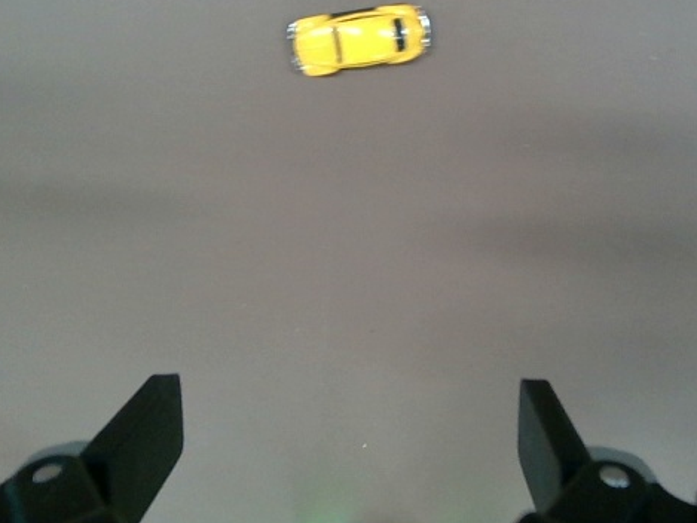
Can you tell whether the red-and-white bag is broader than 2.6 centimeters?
I don't see a red-and-white bag.
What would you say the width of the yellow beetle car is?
4.6 centimeters.
